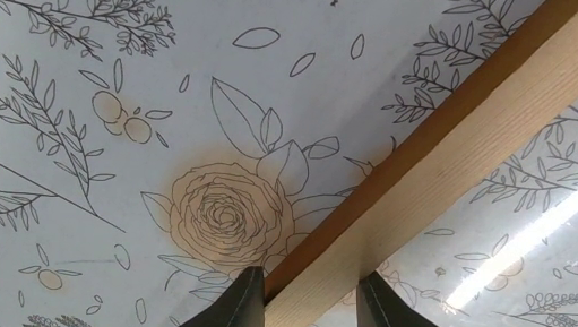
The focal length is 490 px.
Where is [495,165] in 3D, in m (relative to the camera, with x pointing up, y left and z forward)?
(-0.001, -0.055, 0.126)

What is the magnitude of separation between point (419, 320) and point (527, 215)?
6.3 centimetres

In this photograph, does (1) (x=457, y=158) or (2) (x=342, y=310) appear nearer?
(1) (x=457, y=158)

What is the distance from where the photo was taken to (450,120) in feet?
0.404

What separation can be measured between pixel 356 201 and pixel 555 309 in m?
0.077

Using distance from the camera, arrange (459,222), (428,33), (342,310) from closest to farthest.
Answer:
(428,33) → (459,222) → (342,310)

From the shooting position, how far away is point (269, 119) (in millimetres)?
138

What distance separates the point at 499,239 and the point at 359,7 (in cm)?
7.9

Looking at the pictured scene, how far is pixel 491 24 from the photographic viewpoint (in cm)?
11.7

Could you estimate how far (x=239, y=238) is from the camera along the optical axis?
0.158 meters

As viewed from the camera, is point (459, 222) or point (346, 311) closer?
point (459, 222)

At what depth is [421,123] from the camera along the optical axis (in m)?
0.131

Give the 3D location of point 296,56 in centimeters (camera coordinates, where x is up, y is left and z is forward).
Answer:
(2.7, -0.2, 12.9)

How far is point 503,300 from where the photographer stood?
151mm

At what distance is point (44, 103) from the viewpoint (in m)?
0.149

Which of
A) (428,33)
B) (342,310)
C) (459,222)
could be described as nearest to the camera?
(428,33)

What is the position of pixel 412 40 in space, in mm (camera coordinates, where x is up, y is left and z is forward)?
(30, -31, 122)

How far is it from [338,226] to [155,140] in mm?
60

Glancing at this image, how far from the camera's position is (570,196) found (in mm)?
132

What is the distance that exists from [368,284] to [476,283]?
51 millimetres

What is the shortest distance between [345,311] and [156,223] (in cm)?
7.0

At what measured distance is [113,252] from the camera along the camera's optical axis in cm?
16.9

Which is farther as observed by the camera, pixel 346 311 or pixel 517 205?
pixel 346 311
